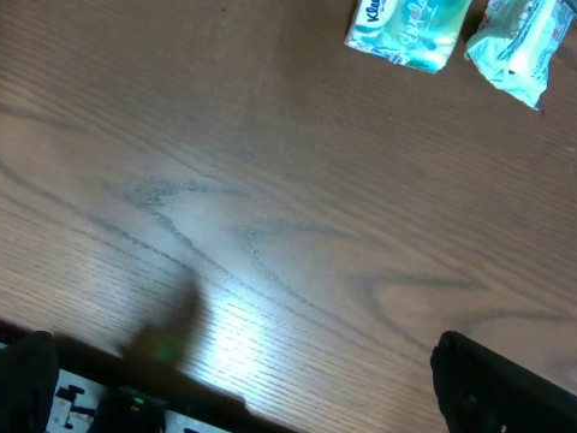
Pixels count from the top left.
<question>Say the depth of the teal packet at (x=515, y=42). Give it in millimetres. Tell me briefly.</question>
<answer>Maybe 257 millimeters.</answer>
<question>Alignment to the teal packet at (x=515, y=42), two components please: lateral and vertical. Give it in millimetres. Answer in a sentence.</question>
<answer>Go 183 millimeters right and 64 millimeters up.</answer>
